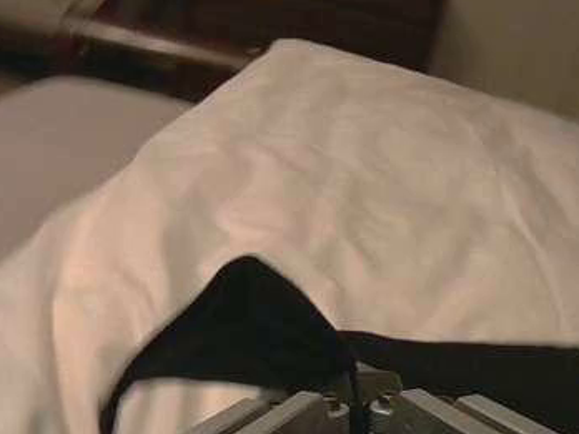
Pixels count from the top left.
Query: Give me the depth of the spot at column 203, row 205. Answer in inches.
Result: Roughly 21.7 inches
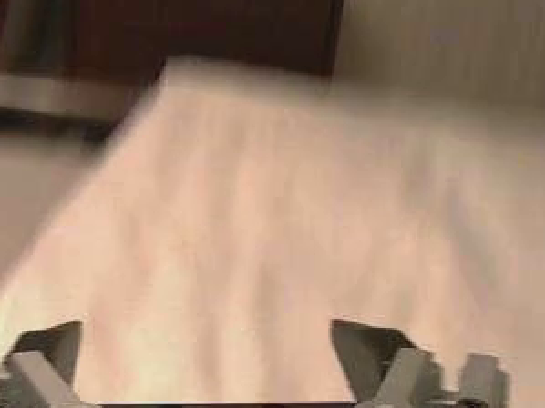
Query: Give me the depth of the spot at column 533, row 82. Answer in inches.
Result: Roughly 140.2 inches
